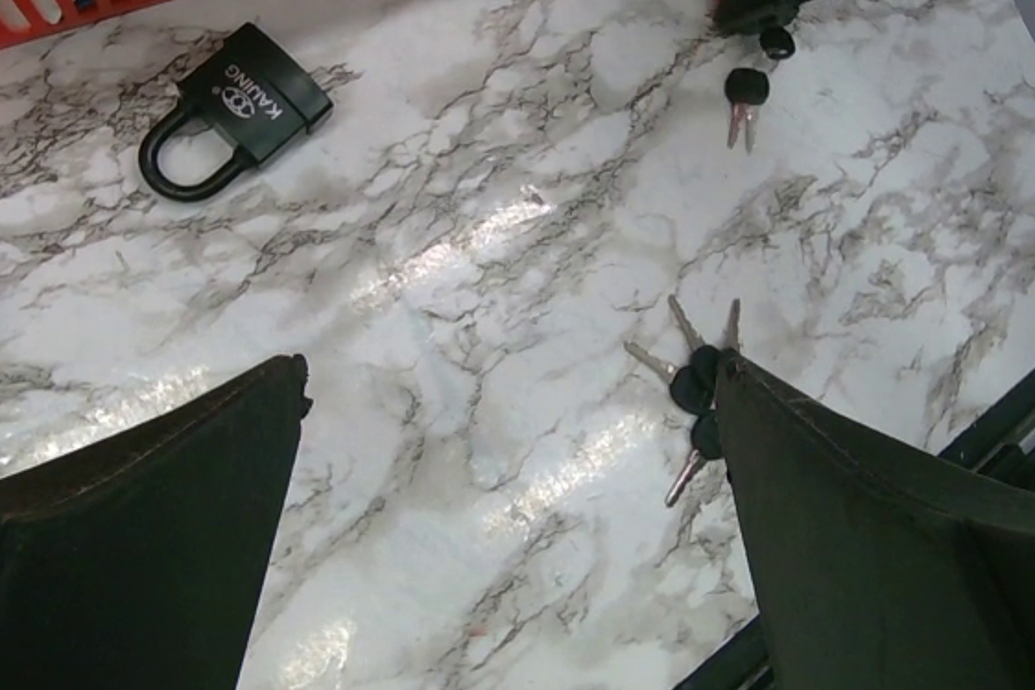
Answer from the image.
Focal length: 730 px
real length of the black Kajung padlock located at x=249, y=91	8.7 centimeters
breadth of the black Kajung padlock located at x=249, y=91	5.1 centimeters
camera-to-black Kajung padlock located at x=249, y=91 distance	33.9 centimeters
